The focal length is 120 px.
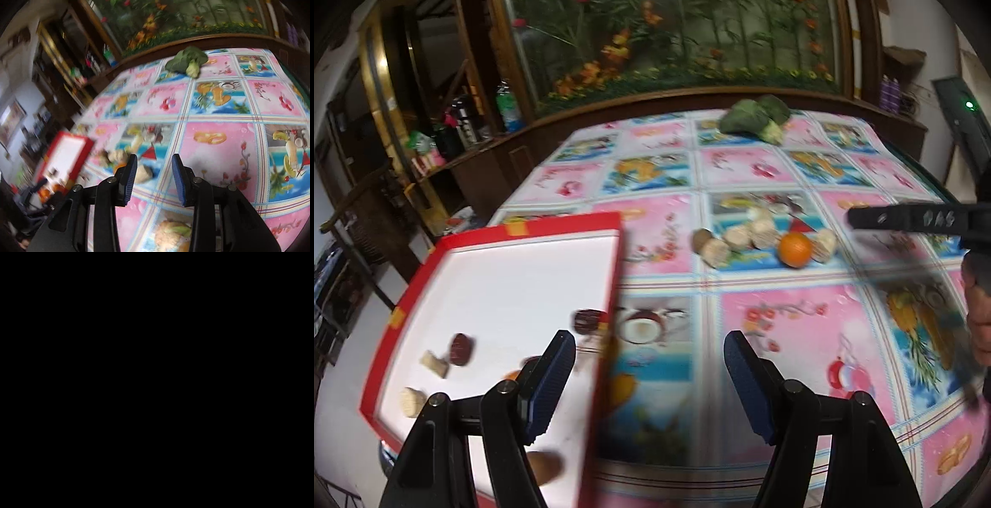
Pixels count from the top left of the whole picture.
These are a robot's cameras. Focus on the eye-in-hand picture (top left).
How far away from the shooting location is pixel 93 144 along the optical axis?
11.40 inches

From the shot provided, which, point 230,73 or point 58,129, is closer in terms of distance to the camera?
point 230,73

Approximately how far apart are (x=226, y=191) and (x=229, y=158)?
9.3 cm

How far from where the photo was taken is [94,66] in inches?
58.90

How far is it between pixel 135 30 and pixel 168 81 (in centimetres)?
112.2

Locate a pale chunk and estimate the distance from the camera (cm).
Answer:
[142, 173], 15.7 cm

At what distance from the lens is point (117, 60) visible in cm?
127.4

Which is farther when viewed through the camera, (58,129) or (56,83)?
(58,129)

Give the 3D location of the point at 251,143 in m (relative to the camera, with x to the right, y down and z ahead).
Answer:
(0.143, 0.023, 0.131)

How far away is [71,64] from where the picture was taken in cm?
151.1

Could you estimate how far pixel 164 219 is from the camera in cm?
12.0

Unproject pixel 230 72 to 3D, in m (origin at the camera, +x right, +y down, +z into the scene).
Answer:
(0.216, -0.155, 0.258)

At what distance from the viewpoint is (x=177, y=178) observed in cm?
9.0

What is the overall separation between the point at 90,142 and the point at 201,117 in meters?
0.270

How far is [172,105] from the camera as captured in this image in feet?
0.859

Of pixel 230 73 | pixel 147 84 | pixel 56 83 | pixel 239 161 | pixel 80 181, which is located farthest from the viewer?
pixel 56 83

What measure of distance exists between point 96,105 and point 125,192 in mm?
490

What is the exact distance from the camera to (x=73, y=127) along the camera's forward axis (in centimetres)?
108.6
